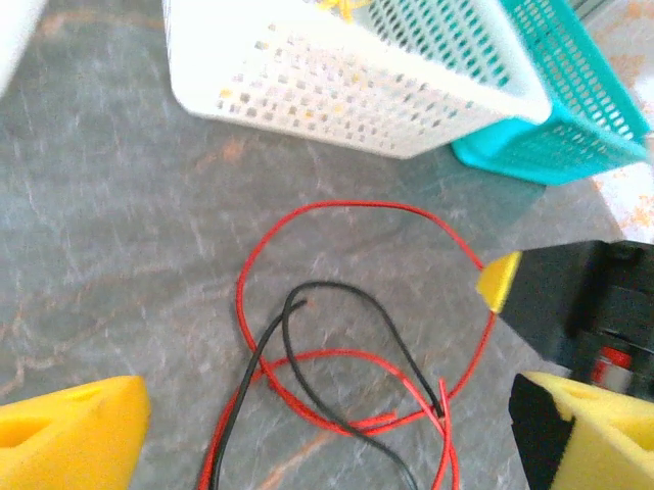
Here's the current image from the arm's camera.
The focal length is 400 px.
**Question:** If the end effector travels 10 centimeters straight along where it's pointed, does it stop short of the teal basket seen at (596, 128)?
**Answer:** Yes

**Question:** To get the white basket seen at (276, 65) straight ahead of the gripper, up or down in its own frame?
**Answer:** It's up.

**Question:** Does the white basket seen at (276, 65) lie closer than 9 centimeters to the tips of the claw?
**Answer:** No

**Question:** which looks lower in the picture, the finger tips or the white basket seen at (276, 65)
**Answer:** In the picture, the finger tips appear lower than the white basket seen at (276, 65).

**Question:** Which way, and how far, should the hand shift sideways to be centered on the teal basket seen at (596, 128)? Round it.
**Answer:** Roughly 0.21 meters right.

